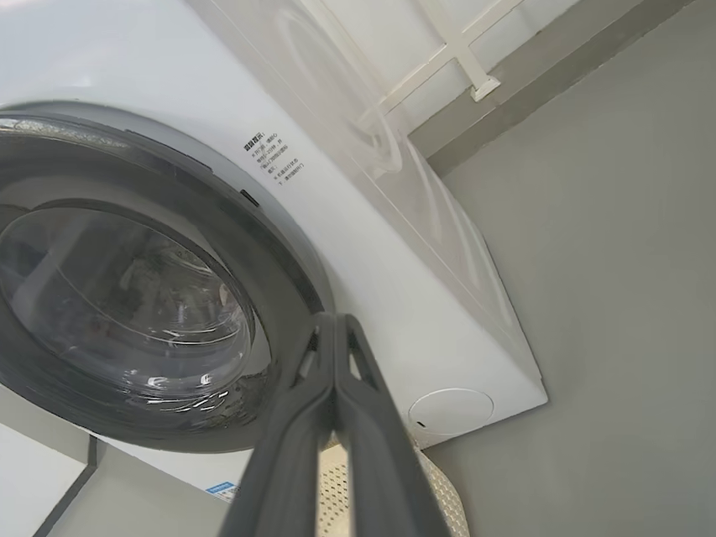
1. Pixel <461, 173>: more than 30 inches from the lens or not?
yes
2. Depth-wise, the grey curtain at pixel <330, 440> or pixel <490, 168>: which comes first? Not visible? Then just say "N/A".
N/A
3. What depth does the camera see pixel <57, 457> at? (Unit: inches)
roughly 55.4 inches
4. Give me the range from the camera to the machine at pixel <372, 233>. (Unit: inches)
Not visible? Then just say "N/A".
roughly 14.8 inches
